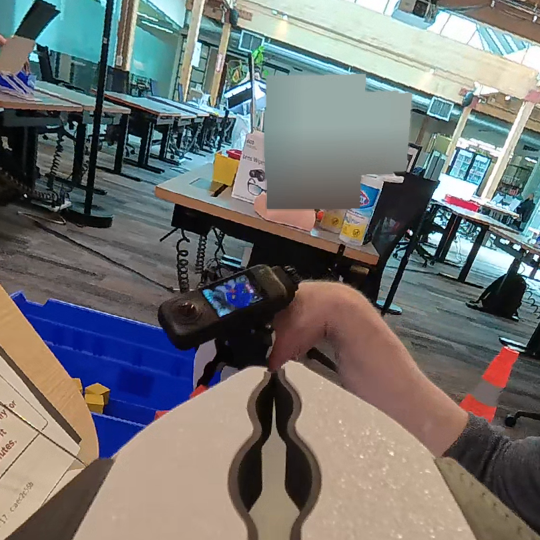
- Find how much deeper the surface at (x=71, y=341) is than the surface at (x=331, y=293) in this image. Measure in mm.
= 109
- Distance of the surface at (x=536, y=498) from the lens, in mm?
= 436
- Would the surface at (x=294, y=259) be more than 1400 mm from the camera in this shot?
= yes
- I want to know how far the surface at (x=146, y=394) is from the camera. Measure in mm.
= 633
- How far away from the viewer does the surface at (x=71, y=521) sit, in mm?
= 74
